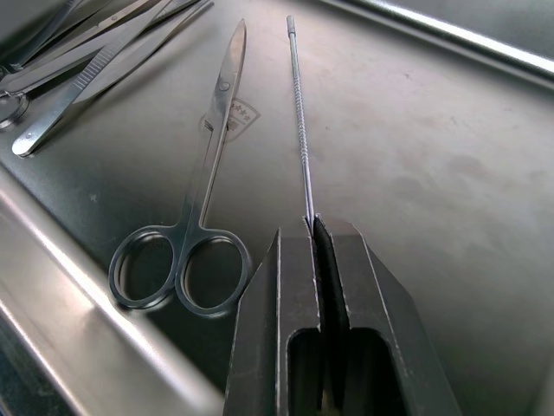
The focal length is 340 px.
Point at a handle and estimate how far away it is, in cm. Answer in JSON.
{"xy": [143, 234], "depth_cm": 11.8}
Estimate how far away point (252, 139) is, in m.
0.14
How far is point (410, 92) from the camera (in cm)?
15.1
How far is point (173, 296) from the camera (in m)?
0.11
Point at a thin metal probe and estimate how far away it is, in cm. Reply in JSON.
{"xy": [306, 177], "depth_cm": 12.9}
